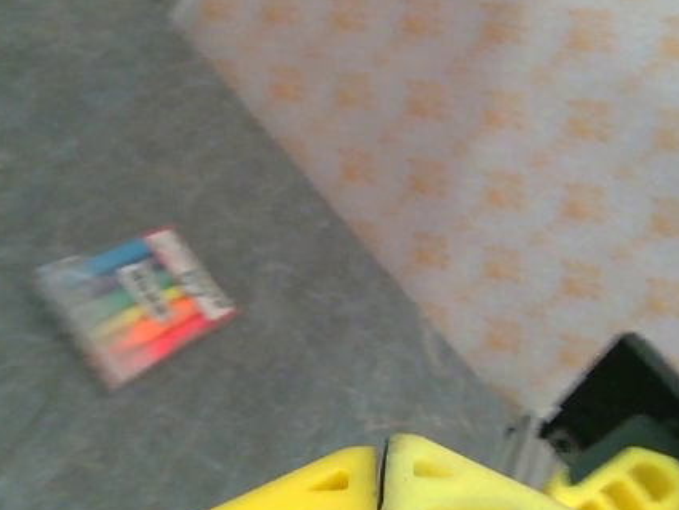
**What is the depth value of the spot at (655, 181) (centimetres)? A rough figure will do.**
about 66 centimetres

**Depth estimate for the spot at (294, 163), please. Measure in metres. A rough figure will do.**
about 0.78 metres

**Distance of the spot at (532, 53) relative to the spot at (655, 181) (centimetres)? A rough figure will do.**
about 19 centimetres

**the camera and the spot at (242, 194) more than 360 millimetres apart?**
yes

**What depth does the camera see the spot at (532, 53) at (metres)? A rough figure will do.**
about 0.67 metres

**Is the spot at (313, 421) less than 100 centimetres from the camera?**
yes

